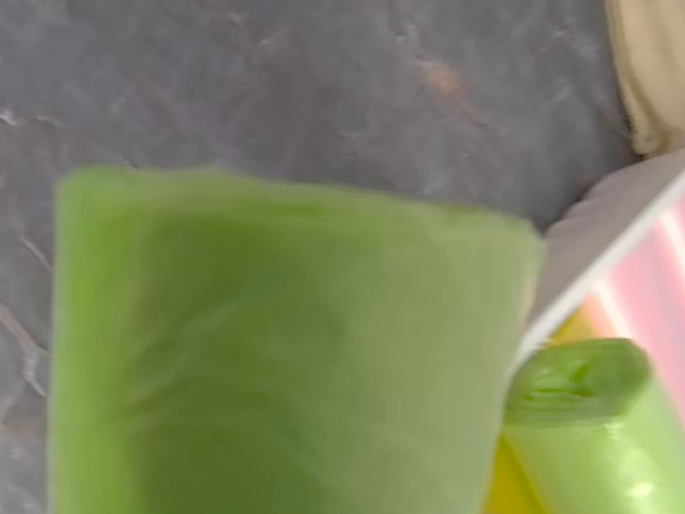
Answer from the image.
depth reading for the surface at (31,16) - 7.4 inches
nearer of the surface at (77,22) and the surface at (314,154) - the surface at (77,22)
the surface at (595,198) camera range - 12.0 inches
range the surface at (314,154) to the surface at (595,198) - 5.3 inches
